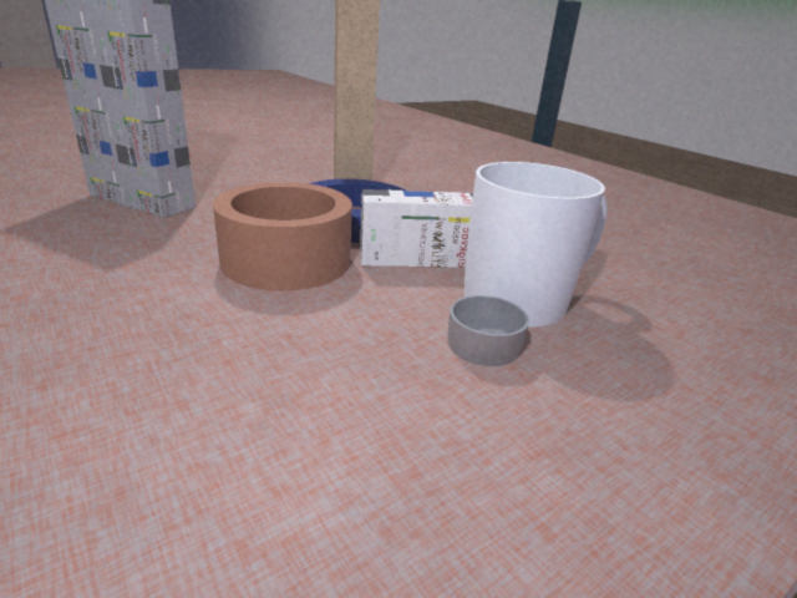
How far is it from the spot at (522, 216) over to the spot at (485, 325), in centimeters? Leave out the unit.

7.3

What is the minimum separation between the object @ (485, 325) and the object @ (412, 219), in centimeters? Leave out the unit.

8.6

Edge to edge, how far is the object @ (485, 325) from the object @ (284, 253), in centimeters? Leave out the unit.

10.1

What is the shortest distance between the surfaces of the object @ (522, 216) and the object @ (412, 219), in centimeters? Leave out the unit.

1.2

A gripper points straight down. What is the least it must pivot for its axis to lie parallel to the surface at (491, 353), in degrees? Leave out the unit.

4

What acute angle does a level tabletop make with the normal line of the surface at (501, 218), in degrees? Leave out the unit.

1

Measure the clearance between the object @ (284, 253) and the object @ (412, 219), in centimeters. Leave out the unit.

0.9

